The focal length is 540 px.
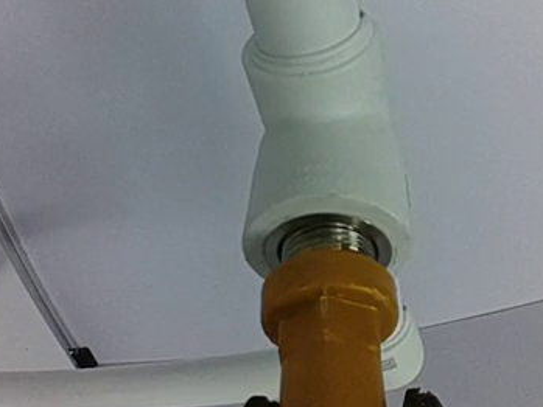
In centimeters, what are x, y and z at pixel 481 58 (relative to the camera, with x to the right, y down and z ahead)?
(18.4, -12.7, 43.4)

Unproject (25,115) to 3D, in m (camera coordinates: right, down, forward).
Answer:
(-0.255, -0.084, 0.510)

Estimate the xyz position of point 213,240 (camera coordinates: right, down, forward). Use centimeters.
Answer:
(-6.0, 3.8, 55.6)

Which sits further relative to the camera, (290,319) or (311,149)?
(311,149)

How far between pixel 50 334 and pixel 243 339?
0.749ft

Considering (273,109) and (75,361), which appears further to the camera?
(75,361)

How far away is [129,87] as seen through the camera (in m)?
0.485

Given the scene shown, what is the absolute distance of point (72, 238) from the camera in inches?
22.69

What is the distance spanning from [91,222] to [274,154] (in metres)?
0.481

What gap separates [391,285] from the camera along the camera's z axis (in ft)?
0.335

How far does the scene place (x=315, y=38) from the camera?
12.5 centimetres

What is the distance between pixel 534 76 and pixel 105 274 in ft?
1.633

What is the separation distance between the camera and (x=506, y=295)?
1.815 feet

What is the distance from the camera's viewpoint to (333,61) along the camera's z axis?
0.418 ft

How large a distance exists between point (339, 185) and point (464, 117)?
39.3 cm

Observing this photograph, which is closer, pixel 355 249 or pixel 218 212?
pixel 355 249

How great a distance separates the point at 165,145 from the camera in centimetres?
51.0

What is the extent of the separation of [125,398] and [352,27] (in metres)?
0.225

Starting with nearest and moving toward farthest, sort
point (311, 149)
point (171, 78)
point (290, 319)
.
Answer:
point (290, 319)
point (311, 149)
point (171, 78)

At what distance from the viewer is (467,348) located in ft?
1.764

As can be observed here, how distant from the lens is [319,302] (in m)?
0.097

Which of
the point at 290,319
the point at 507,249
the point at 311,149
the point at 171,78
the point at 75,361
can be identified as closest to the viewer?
the point at 290,319

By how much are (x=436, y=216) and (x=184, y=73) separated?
0.279 meters
